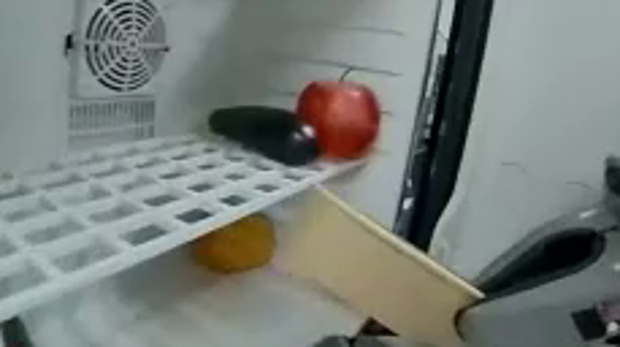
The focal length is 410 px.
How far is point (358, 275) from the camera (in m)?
0.222
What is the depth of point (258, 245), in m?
0.455
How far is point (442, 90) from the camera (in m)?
0.385
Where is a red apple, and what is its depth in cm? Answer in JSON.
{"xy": [339, 109], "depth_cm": 35.1}
